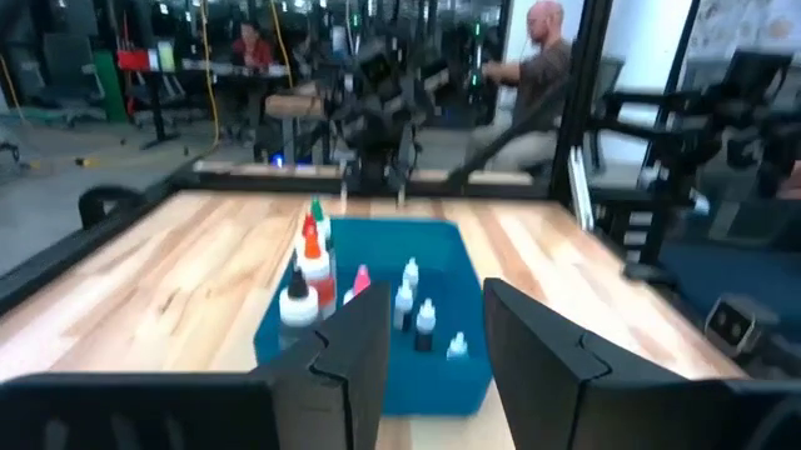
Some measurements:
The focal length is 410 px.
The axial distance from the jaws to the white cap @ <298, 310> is 15.5 cm.
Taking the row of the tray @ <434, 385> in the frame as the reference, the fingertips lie above it.
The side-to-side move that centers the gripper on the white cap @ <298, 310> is 8.5 cm left.
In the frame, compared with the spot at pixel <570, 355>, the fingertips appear higher.
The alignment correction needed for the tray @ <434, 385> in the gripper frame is 1.3 cm right and 15.9 cm down.
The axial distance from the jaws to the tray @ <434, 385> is 14.9 cm.
